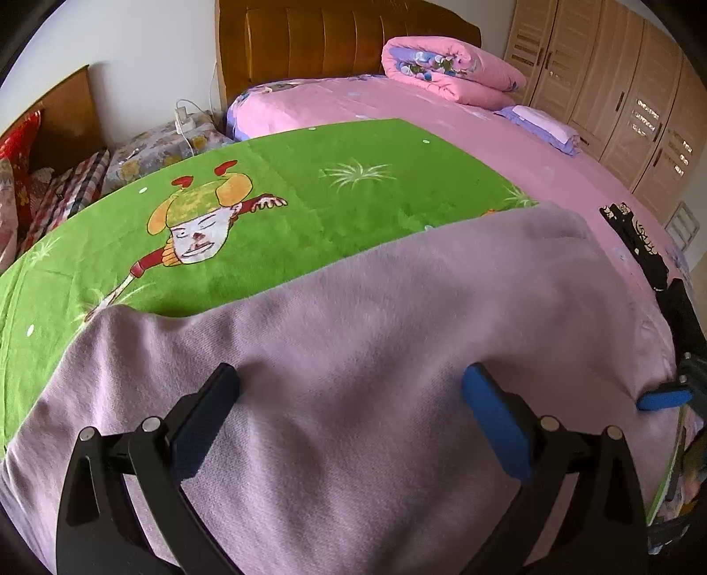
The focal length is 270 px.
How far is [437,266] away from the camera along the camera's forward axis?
5.65 inches

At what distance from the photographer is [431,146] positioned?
0.30 m

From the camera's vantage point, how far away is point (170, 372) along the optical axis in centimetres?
10.1

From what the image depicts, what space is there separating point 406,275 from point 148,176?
30.0cm

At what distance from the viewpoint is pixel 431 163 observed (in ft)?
0.88

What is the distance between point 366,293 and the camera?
0.13m

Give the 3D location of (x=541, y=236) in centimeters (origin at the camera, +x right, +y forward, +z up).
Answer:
(13.6, 15.9, 3.9)

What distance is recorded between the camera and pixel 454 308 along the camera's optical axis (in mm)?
130

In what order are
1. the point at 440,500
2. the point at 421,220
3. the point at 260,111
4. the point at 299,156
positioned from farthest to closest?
the point at 260,111
the point at 299,156
the point at 421,220
the point at 440,500

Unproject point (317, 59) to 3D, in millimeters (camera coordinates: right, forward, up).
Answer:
(-152, 894, 1034)

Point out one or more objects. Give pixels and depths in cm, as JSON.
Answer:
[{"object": "pale lilac pants", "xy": [353, 353], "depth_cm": 11.3}, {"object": "pink bedspread", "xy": [507, 145], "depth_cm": 61.7}, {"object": "rolled pink quilt", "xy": [445, 67], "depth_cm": 78.3}, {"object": "green cartoon-print sheet", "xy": [309, 189], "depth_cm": 21.3}]

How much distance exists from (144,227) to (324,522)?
0.774 ft

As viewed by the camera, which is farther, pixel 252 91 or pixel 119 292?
pixel 252 91

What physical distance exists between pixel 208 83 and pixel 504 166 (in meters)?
1.23

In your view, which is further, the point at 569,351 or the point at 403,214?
the point at 403,214

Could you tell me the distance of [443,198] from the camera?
222 millimetres

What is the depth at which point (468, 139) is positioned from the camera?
1.886 feet

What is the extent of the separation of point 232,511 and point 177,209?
0.715 ft
